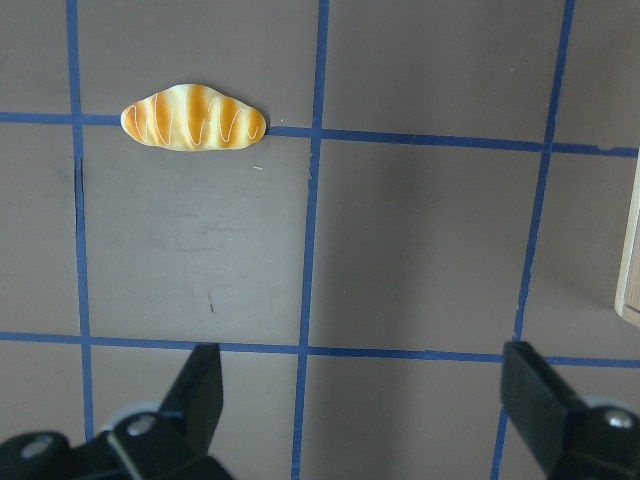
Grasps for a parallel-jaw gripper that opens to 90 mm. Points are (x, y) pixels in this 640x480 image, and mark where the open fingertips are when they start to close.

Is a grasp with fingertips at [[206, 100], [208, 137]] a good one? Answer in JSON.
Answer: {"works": false, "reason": "too_narrow"}

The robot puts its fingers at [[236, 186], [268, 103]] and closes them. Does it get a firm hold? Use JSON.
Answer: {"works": false, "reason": "off_balance"}

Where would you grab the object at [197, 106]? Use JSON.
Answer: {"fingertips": [[194, 75], [200, 161]]}

